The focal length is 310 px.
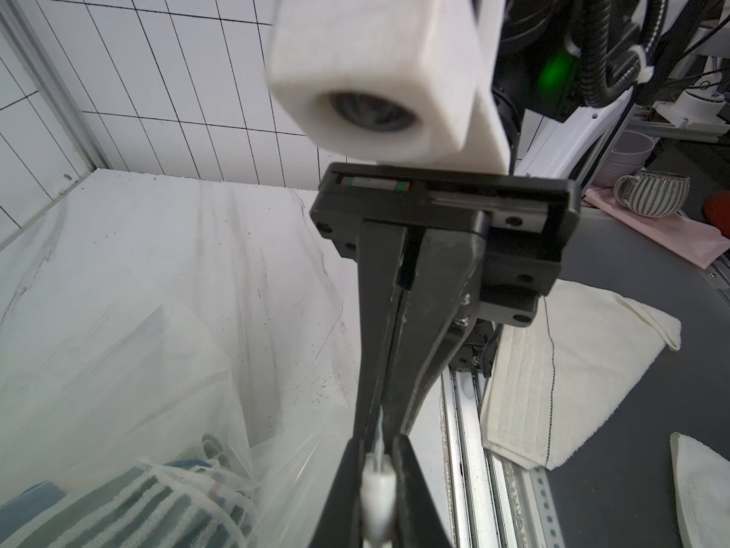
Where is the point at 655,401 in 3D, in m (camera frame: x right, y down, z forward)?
(0.383, 0.158, 0.401)

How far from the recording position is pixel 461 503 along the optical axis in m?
0.319

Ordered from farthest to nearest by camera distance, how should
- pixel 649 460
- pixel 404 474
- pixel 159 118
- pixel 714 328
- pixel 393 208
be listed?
pixel 159 118 → pixel 714 328 → pixel 649 460 → pixel 393 208 → pixel 404 474

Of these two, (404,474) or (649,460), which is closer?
(404,474)

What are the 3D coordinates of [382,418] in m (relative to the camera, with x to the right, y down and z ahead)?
(0.006, 0.044, 0.099)

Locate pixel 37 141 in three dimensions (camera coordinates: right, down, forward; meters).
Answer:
(-0.580, -0.219, 0.548)

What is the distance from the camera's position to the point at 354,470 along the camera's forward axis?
0.074 meters

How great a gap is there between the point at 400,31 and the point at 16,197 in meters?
0.765

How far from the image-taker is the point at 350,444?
3.26 inches

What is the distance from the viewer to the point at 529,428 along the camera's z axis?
36.5 centimetres

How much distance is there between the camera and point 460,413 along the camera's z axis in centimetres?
37.7

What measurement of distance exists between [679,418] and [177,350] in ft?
2.133

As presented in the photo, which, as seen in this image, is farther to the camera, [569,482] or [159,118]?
[159,118]

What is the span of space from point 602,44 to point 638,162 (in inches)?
26.87

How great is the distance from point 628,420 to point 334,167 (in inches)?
18.74

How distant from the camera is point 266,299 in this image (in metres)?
0.458

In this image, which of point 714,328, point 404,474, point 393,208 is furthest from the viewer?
point 714,328

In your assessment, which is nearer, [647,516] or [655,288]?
[647,516]

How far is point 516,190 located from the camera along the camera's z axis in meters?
0.111

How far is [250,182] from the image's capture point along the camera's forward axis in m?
0.685

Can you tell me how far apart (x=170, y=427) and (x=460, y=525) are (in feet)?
1.056

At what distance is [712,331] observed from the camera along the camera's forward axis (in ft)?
1.576

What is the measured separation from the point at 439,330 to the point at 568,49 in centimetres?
16.3
